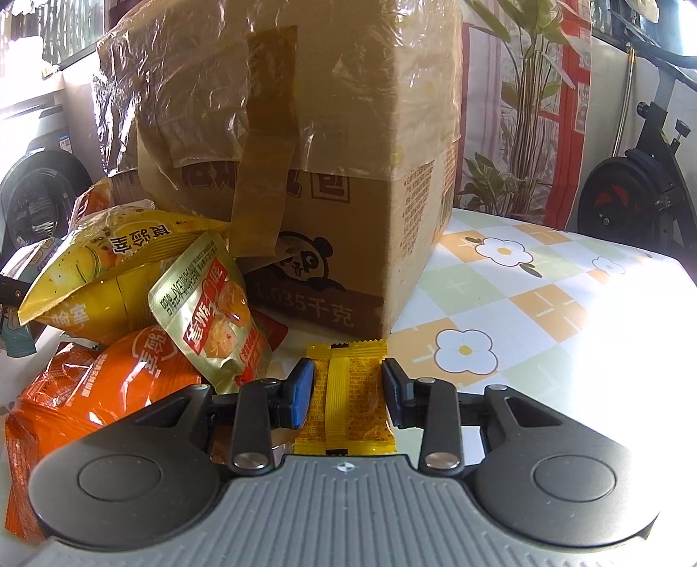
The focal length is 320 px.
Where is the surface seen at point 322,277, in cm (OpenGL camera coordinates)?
(-1.3, 0.6, -17.7)

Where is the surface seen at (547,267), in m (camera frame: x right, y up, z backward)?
(0.181, 0.018, -0.251)

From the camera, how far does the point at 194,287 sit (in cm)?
11.9

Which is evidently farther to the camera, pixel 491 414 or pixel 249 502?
pixel 491 414

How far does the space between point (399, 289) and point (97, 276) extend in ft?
0.51

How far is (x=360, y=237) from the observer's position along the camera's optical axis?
153 mm

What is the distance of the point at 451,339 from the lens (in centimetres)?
18.9

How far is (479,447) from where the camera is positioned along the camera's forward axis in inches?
4.87

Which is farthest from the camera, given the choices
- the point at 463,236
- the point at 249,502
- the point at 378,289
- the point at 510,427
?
the point at 463,236

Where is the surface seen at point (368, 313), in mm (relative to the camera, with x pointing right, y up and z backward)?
(12, -14, -177)

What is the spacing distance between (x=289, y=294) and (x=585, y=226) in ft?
3.92

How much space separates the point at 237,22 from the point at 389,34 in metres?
0.08

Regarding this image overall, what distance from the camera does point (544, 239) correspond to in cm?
30.0

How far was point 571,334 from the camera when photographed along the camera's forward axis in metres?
0.18

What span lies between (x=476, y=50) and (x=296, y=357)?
75.3 cm

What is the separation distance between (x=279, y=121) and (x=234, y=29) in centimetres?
5.7

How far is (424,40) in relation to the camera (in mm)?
117

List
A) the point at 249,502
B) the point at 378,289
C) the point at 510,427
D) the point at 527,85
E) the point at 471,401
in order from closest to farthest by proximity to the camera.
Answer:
1. the point at 249,502
2. the point at 510,427
3. the point at 471,401
4. the point at 378,289
5. the point at 527,85

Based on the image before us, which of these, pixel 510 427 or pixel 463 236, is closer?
pixel 510 427

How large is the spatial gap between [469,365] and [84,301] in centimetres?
19.4

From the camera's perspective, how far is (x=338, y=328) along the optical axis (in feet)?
0.64

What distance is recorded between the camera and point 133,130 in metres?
0.18

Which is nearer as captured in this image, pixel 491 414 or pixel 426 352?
pixel 491 414
